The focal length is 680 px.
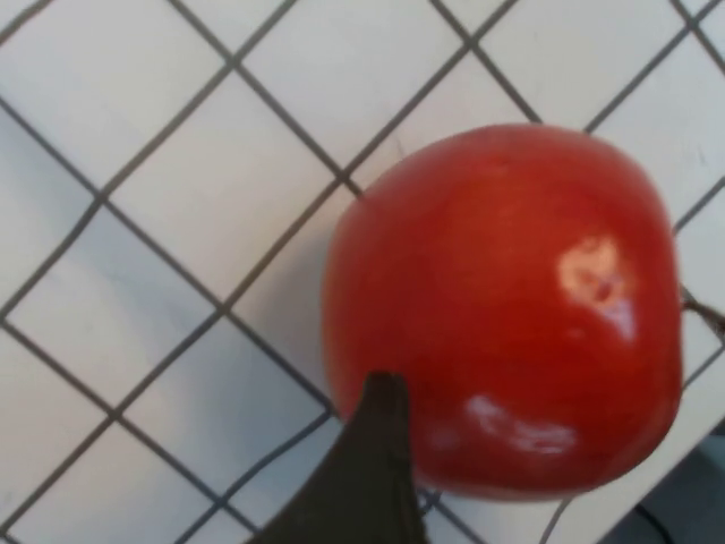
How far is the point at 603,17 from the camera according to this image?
7.03 inches

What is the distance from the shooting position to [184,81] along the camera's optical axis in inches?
6.69

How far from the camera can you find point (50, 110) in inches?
6.61

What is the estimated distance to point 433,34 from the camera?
175mm

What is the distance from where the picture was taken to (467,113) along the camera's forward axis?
18.0cm

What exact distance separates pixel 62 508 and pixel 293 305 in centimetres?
8.5

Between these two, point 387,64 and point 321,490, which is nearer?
point 321,490

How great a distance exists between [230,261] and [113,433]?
0.187ft

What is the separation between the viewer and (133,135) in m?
0.171

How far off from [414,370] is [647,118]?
117 mm

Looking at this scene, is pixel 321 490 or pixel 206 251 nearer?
pixel 321 490

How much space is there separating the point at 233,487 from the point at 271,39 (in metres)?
0.121

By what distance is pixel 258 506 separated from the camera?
0.639 feet

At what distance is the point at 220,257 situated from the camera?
0.589ft

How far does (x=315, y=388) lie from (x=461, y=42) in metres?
0.100

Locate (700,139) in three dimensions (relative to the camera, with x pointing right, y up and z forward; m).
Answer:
(0.093, 0.039, 0.188)

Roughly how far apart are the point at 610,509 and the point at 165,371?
0.136 m

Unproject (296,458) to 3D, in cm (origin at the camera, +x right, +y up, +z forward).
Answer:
(-1.7, -5.0, 19.3)

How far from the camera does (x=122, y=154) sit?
0.563 feet

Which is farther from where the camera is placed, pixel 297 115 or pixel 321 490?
pixel 297 115

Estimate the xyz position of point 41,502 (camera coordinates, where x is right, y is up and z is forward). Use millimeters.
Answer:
(-86, -60, 188)
